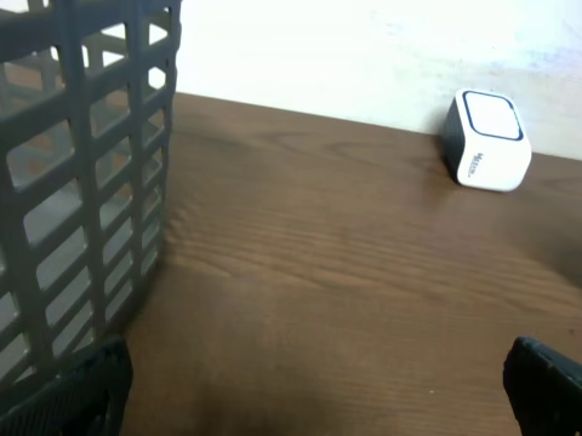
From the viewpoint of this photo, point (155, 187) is 245 mm away.
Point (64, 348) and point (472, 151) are 440 mm apart.
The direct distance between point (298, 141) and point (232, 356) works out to 321 mm.
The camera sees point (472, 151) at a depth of 455 mm.
